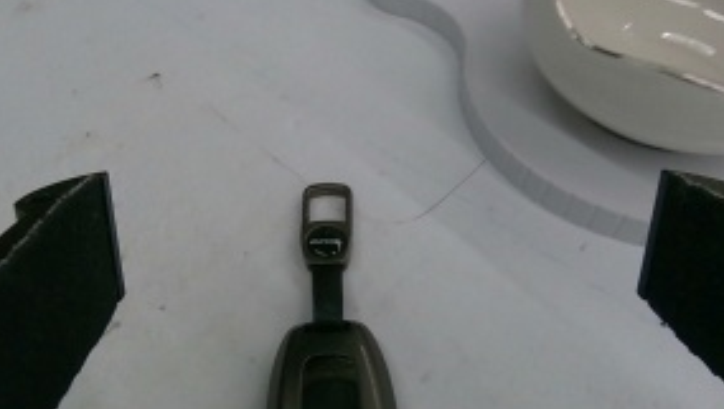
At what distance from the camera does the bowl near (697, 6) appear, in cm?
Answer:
25.7cm
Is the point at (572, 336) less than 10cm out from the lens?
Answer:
no
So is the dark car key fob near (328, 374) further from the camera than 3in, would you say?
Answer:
yes
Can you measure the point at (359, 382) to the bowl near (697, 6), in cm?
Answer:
22.6cm
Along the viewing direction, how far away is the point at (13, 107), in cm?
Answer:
27.4cm
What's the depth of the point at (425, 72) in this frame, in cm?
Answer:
29.4cm
